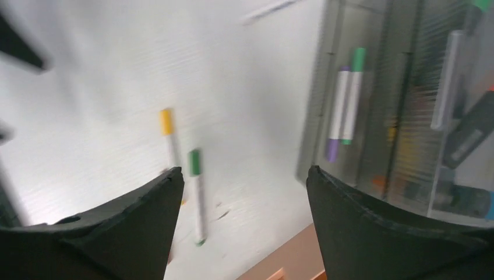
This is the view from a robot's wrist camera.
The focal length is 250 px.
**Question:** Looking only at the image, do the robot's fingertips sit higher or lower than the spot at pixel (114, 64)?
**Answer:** lower

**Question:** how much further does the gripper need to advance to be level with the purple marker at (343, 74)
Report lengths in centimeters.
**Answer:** about 18.4 cm

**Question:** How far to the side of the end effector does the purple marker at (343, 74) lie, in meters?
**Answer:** right 0.122 m

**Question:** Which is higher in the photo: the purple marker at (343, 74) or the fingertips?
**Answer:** the purple marker at (343, 74)

